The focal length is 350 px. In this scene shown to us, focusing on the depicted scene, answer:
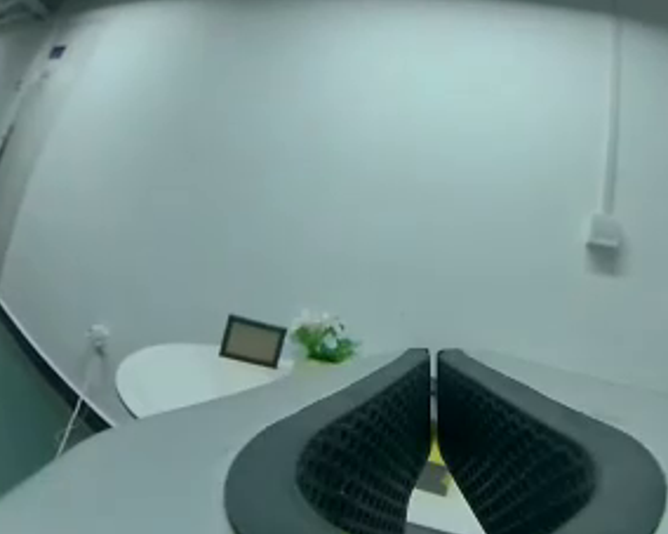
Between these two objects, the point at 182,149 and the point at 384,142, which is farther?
the point at 182,149

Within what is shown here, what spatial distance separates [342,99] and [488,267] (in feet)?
2.51

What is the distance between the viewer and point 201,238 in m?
1.35

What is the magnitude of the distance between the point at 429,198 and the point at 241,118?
828 mm

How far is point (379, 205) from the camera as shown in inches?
42.94

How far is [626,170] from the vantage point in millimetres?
786

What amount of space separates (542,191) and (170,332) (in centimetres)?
137.6

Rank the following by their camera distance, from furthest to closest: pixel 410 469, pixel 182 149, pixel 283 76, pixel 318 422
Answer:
pixel 182 149
pixel 283 76
pixel 410 469
pixel 318 422

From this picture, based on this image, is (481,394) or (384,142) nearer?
(481,394)

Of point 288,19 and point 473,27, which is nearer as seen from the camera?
point 473,27

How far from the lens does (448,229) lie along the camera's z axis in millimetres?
1001

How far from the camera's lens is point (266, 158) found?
127.4 centimetres

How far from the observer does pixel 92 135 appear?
1.76 meters

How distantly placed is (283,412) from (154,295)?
151.2cm

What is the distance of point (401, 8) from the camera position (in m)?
1.11

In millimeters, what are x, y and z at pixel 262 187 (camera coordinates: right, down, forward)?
(-261, -277, 1269)

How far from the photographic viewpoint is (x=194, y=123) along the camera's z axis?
1445 mm

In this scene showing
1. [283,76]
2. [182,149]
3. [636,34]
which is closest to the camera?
[636,34]

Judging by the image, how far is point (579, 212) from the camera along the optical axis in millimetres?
846

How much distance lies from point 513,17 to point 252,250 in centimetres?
125.1

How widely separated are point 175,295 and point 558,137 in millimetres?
1450

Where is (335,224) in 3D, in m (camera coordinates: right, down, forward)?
(0.002, -0.133, 1.145)

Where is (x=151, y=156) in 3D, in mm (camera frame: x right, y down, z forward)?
(-833, -454, 1525)
